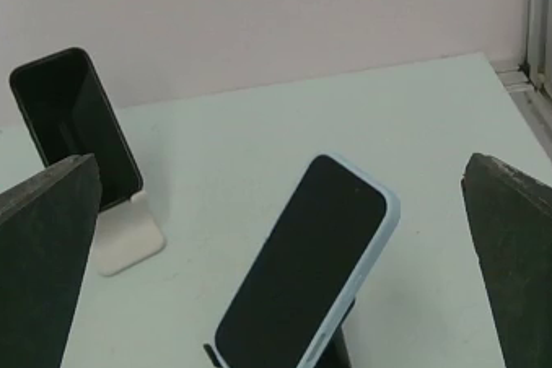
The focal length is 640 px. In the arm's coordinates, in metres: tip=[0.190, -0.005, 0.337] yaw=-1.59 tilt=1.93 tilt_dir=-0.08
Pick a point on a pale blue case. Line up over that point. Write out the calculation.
Pale blue case: pixel (302, 282)
Where the gripper would land: below the image
Offset right in the image ≈ -0.022 m
Offset up in the image ≈ 0.144 m
Image right, in the arm's axes = (cos(yaw), sin(yaw)) = (cos(-1.59), sin(-1.59)) = (-0.019, -1.000)
Image up, in the arm's axes = (-sin(yaw), cos(yaw)) = (1.000, -0.019)
Move = offset right × image right + offset up × image up = -0.022 × (-0.019, -1.000) + 0.144 × (1.000, -0.019) = (0.144, 0.019) m
Goal = tip + move = (0.190, -0.005) + (0.144, 0.019) = (0.334, 0.014) m
Length of the move = √(0.144² + 0.019²) = 0.145 m
Already lined up (within 0.02 m)? 0.145 ≥ 0.02, so no
